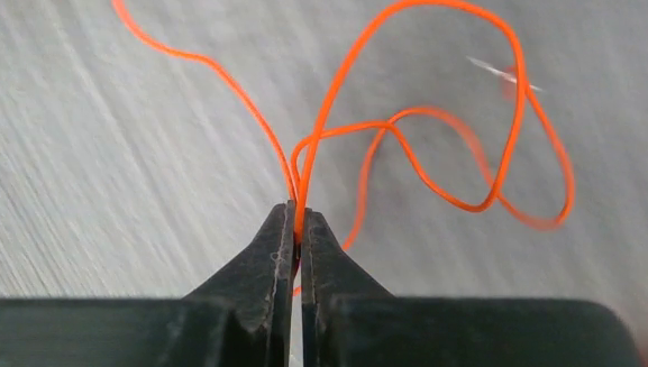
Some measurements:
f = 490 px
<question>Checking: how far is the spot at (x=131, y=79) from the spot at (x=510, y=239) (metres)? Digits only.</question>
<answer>0.163</answer>
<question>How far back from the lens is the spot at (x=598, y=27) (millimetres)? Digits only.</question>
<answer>172</answer>
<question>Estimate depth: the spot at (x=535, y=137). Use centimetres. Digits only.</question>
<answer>18.3</answer>
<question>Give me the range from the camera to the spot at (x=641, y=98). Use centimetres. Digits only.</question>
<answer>17.7</answer>
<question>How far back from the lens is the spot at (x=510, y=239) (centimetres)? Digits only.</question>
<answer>19.5</answer>
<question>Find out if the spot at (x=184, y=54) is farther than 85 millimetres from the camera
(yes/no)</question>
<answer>yes</answer>
